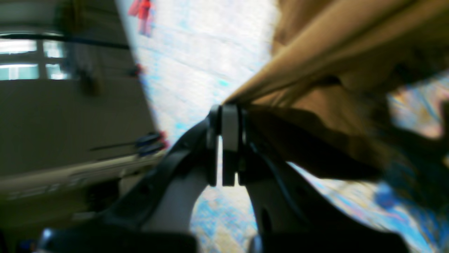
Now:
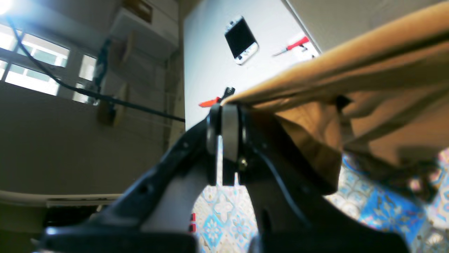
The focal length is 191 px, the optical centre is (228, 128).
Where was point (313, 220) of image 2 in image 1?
on the gripper
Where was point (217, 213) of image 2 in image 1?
[182, 120]
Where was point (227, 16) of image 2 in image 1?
out of view
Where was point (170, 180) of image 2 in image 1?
on the gripper
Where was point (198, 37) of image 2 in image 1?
out of view
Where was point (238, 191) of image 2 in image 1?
[192, 88]
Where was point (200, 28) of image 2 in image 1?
out of view
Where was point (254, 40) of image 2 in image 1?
out of view
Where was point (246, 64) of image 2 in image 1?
out of view
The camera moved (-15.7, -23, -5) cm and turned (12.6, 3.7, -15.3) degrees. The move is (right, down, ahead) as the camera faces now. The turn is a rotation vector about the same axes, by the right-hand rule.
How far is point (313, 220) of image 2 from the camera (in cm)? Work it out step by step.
Match in image 1: it moves with the camera, so can't triangulate
Estimated depth ≈ 5.2 cm
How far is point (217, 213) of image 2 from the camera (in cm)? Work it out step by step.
Match in image 1: (182, 120)
Lens distortion: small
Without the rotation = (182, 120) rotated by (-12.6, -3.7, 15.3) degrees = (167, 148)
Parallax in y = 148 − 213 = -65 px
Pixels from centre = 148 − 128 = 20 px
Depth = (focal length × move down − pixels from centre × move ahead) / parallax = (191 × (-23) − 20 × (-5)) / (-65) = (-4393 − (-100)) / (-65) = -4293 / (-65) = 66.0 cm
